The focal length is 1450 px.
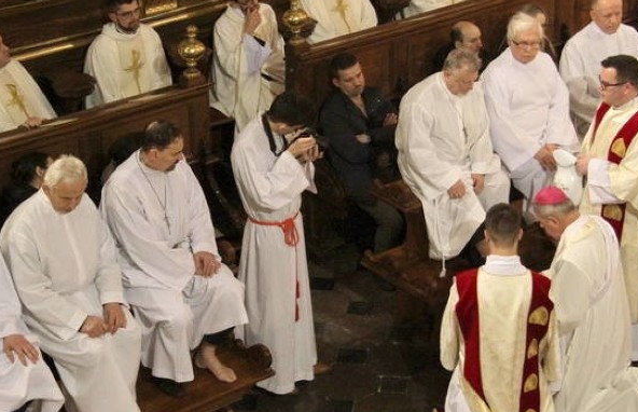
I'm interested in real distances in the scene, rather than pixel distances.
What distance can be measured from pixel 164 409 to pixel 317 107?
2.49m

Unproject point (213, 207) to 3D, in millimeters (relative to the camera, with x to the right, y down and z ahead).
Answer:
(-621, 10, 8582)

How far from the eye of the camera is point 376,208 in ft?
27.5

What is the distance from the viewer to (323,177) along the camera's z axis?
8572 mm

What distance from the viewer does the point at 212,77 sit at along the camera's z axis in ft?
30.6

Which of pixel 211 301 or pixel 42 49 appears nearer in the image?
pixel 211 301

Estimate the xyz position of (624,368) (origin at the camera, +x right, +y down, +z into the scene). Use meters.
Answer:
(1.52, 0.80, 7.26)

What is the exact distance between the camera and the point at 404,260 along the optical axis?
321 inches

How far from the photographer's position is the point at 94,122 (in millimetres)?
7595

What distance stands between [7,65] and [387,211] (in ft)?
7.77

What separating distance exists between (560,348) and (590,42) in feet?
8.99

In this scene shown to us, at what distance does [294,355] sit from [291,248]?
585 millimetres

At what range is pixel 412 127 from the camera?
319 inches

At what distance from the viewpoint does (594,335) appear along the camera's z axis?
7.09 metres

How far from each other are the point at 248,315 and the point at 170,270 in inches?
26.6

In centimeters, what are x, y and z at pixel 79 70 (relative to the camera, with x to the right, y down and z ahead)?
(-151, -85, 911)

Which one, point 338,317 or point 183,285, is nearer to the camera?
point 183,285

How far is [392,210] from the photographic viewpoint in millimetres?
8419

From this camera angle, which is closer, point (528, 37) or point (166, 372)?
point (166, 372)

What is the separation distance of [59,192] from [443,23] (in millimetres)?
3532

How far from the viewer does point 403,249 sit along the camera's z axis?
323 inches
